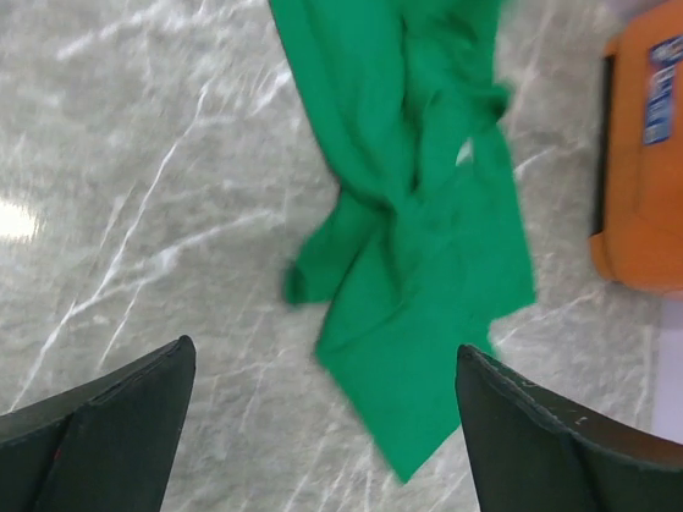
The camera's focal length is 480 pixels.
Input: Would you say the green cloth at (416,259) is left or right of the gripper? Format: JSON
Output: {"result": "right"}
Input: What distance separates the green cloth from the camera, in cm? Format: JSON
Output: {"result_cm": 41.4}
